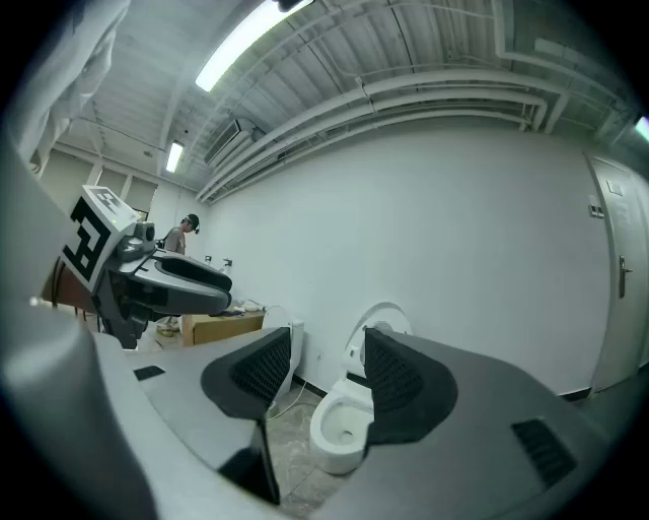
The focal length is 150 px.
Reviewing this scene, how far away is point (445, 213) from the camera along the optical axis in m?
0.90

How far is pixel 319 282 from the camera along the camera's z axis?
4.457ft

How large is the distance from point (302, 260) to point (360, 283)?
2.090ft

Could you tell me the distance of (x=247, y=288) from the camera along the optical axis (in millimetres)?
1959

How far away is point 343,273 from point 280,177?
1735 millimetres

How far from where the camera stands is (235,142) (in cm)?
170.2

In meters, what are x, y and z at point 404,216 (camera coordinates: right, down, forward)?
(0.596, -0.304, 1.065)

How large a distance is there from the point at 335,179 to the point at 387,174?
544mm

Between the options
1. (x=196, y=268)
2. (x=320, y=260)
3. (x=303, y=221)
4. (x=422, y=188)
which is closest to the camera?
(x=196, y=268)

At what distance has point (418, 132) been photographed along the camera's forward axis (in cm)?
106.7

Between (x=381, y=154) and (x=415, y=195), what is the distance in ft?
1.83

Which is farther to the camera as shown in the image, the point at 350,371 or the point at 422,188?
the point at 422,188

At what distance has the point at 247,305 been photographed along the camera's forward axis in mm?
1500

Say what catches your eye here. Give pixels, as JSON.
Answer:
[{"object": "person", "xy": [181, 236]}, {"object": "bowl", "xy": [340, 432]}]

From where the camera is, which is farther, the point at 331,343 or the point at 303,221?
the point at 303,221

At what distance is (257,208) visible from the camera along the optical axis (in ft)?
7.29

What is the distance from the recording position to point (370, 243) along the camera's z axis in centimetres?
117.6

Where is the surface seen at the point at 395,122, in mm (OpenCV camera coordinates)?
(664, -1266, 1089)
